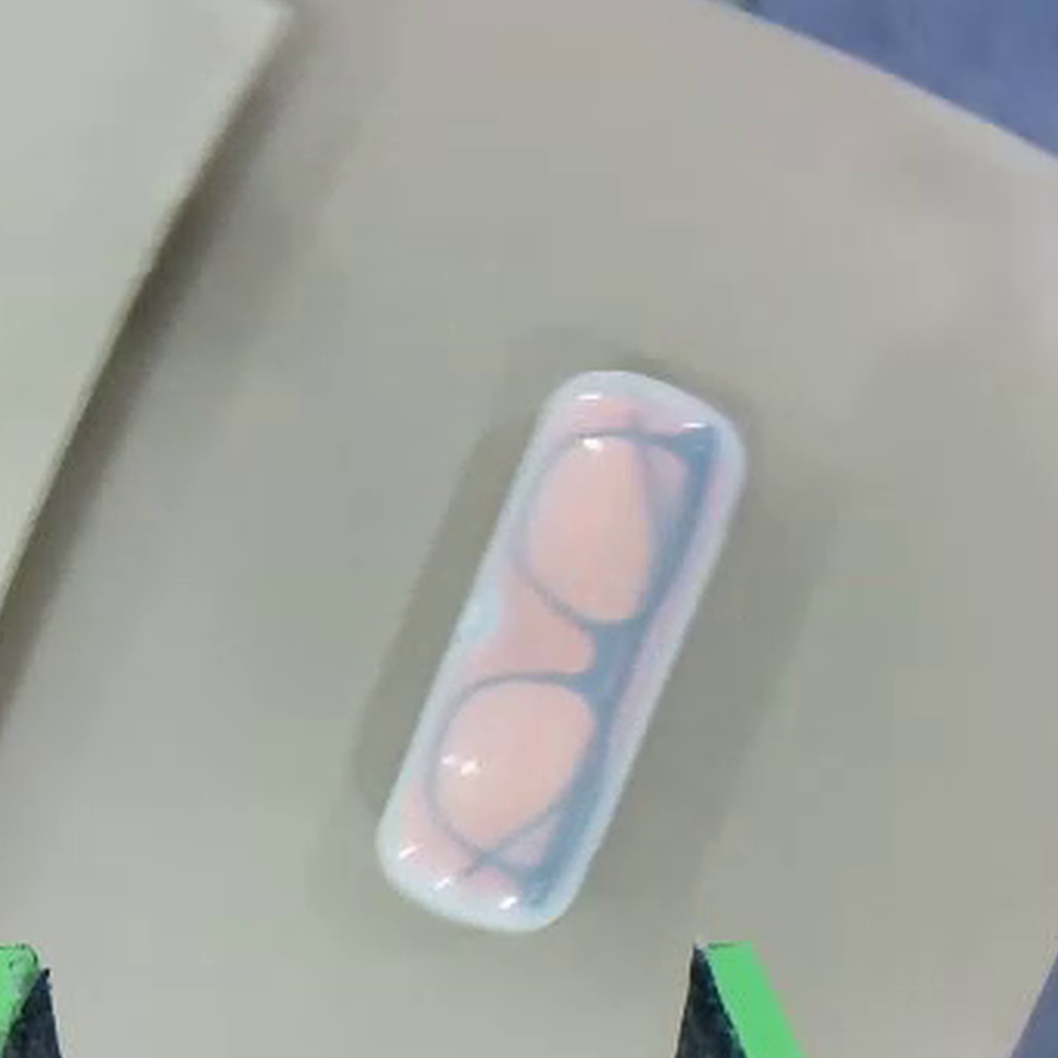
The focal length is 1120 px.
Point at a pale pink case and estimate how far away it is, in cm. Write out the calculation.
Pixel: (629, 474)
Edges: (455, 920), (667, 389)
Apparent size = sqrt((667 - 455)^2 + (920 - 389)^2) = 572 px
Physical size: about 17.3 cm
Depth = focal length * physical size / apparent size = 1120 * 17.3 / 572 = 33.9 cm
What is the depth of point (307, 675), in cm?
33.4
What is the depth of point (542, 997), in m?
0.341
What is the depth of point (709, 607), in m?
0.331
